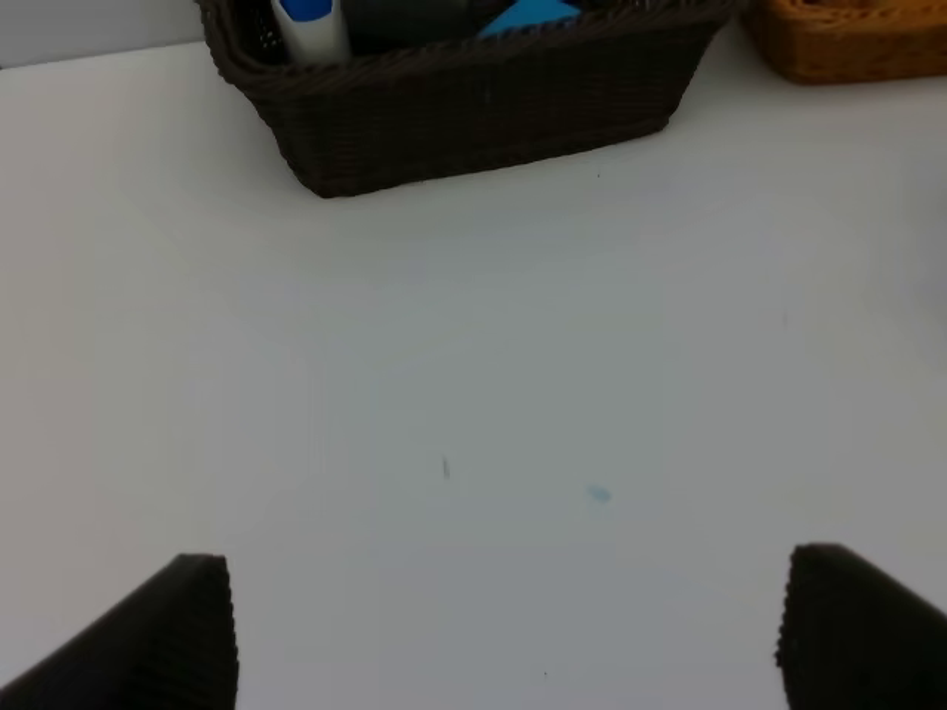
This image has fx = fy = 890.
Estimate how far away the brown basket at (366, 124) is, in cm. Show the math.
Real size ≈ 24.6 cm
Edge pixels: (249, 98), (679, 98)
Size in pixels = 679 - 249 = 430 px
Depth = focal length · real size / size in pixels = 890 · 24.6 / 430 = 50.9 cm
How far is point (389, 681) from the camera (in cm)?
35.9
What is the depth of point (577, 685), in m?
0.36
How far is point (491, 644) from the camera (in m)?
0.37
